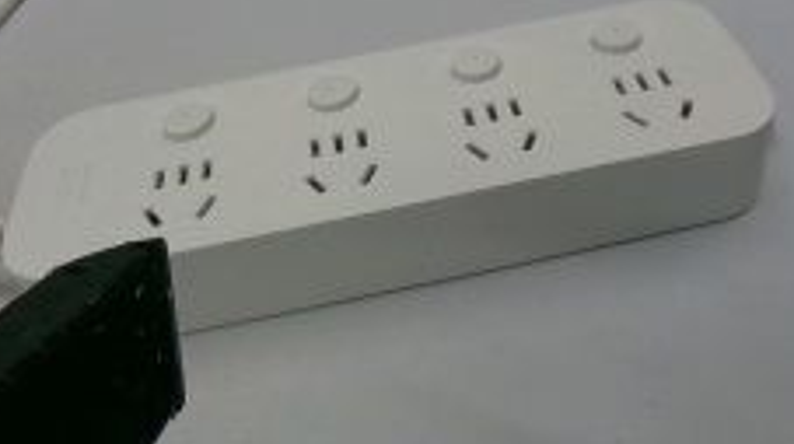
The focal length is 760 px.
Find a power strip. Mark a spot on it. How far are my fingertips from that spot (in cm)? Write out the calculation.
Where the fingertips would meet: pixel (520, 282), depth ~ 11.2 cm
Power strip: pixel (536, 141), depth ~ 19.3 cm
Ahead = object depth - fingertip depth = 19.3 - 11.2 = 8.1 cm
Right of the fingertips ~ 1.1 cm
Down from the fingertips ~ -3.0 cm
Straight-line distance = sqrt(ahead**2 + right**2 + down**2) = sqrt(8.1**2 + 1.1**2 + (-3.0)**2) = 8.7 cm
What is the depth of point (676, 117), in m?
0.194
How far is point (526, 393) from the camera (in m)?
0.179
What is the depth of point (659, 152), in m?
0.187
